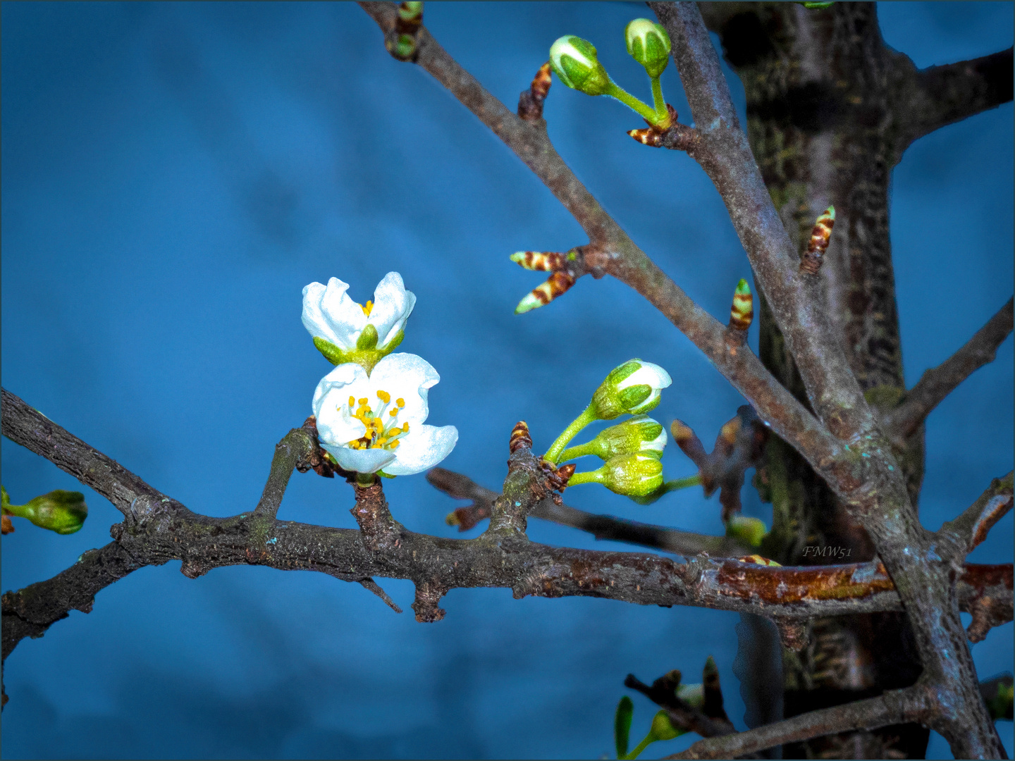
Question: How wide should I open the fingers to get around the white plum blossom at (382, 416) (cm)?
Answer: about 2.1 centimetres

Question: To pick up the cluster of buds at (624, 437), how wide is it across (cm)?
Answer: about 1.5 centimetres

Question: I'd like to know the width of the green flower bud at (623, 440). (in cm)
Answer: about 0.5 centimetres

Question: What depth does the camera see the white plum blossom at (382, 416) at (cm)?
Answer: about 13.6 centimetres

